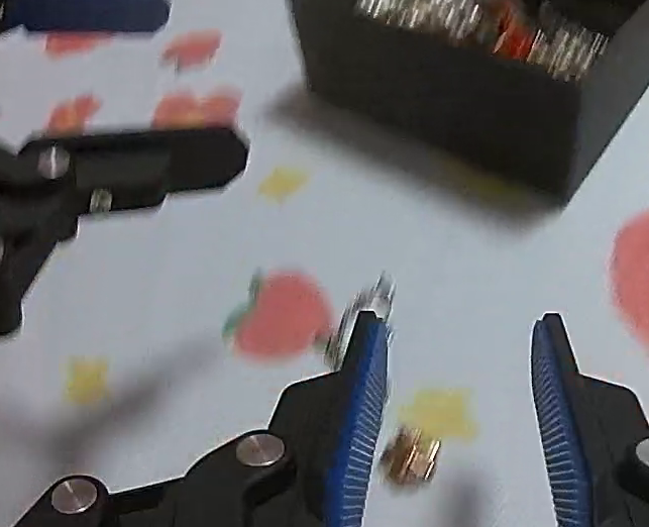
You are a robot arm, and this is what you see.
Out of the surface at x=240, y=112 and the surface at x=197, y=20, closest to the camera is the surface at x=240, y=112.
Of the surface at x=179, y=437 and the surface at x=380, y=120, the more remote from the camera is the surface at x=380, y=120.
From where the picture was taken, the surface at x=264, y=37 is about 317 mm away.
